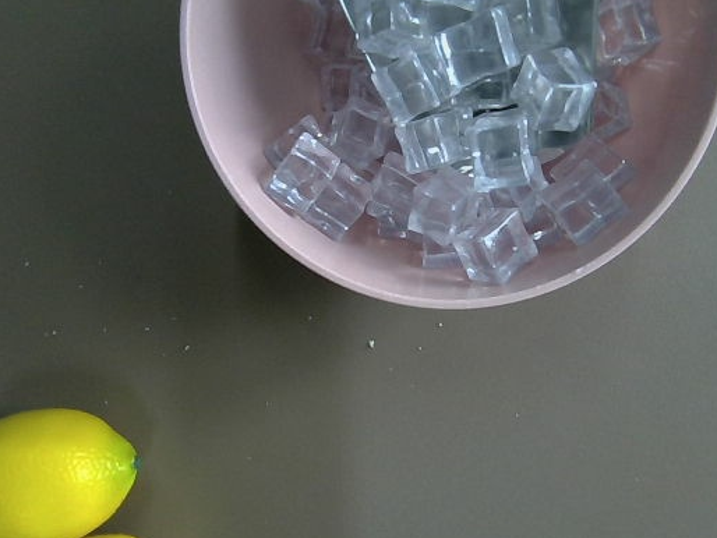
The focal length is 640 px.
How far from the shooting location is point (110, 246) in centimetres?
35.8

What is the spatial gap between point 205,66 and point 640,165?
18.2cm

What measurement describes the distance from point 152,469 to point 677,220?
0.314 metres

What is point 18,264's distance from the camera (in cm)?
36.4

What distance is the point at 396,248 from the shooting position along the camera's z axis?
0.297m

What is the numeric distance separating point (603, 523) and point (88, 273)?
312 mm

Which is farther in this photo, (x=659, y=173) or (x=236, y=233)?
(x=236, y=233)

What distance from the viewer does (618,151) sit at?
0.942 feet

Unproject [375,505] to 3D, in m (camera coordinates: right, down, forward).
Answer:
(0.010, 0.130, 0.354)

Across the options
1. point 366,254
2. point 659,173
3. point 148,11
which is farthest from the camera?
point 148,11

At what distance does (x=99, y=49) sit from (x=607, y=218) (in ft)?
0.904

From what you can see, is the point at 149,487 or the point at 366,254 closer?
the point at 366,254

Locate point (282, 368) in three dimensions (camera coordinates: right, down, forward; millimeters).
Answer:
(-42, 55, 354)

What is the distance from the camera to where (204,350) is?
35.7 centimetres

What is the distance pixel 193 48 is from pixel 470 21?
0.106 metres

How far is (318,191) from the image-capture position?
273 millimetres

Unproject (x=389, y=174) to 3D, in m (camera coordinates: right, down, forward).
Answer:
(0.014, -0.041, 0.280)

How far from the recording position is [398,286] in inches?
10.20

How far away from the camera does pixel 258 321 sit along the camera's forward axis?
353 millimetres

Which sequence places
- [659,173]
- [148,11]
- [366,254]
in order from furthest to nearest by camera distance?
[148,11] → [366,254] → [659,173]

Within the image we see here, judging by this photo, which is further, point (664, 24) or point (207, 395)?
point (207, 395)

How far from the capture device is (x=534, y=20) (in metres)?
0.244

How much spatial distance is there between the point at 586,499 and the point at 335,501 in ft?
0.447
